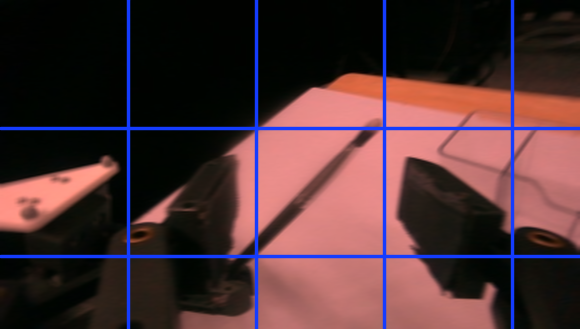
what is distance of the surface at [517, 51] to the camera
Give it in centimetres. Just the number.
155
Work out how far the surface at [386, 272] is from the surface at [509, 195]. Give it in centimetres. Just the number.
12
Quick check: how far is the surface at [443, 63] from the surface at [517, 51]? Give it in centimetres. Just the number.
43
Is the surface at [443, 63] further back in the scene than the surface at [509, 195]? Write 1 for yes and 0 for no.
1
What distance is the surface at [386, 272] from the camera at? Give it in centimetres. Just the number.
27
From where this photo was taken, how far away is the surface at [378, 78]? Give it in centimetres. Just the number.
58
